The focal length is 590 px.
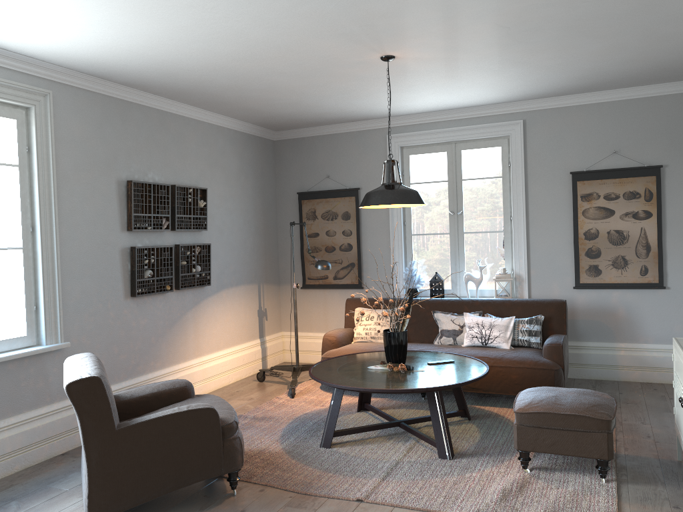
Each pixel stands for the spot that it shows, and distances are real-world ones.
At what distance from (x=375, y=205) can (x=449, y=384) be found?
4.82 feet

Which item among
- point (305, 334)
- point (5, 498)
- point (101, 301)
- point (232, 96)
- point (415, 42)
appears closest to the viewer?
point (5, 498)

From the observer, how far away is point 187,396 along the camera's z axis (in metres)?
3.82

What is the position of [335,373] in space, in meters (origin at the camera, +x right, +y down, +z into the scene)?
(-0.04, 0.86, 4.19)

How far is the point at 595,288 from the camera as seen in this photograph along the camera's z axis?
5659 millimetres

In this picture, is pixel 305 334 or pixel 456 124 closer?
pixel 456 124

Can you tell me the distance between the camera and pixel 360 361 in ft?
15.0

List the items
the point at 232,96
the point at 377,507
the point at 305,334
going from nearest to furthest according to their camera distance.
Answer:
the point at 377,507 < the point at 232,96 < the point at 305,334

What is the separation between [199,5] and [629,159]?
13.8ft

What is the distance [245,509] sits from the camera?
319 cm

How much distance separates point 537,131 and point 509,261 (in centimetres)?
133

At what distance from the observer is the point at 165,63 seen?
4224 millimetres

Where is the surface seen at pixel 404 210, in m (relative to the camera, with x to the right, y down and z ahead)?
(0.69, -0.46, 6.51)

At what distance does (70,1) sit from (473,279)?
14.1 feet

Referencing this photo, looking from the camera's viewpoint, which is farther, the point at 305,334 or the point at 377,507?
the point at 305,334

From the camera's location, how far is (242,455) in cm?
338

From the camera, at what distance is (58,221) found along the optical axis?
424cm

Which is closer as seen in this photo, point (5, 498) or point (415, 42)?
point (5, 498)

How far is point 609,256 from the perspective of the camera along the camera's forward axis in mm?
5608

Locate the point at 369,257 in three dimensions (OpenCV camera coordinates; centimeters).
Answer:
(31, 6, 664)

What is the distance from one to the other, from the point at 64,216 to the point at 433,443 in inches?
120

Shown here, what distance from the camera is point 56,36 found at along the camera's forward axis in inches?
142

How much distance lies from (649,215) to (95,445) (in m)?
4.95
